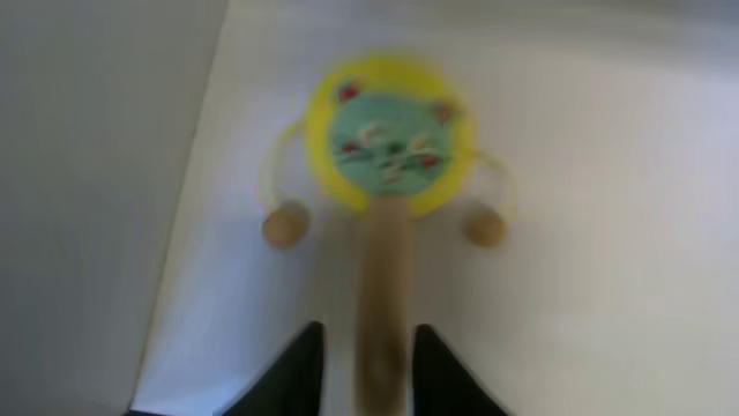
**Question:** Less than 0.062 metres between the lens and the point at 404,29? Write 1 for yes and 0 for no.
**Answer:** 0

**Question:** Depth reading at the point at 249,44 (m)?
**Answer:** About 0.133 metres from the camera.

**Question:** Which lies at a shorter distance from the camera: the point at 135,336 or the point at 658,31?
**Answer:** That would be the point at 135,336.

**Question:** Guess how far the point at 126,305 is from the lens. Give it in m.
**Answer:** The point at 126,305 sits about 0.108 metres away.

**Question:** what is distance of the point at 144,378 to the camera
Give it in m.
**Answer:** I'd estimate 0.117 metres.

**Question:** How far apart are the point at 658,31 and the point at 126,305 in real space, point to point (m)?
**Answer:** Roughly 0.203 metres in a straight line.

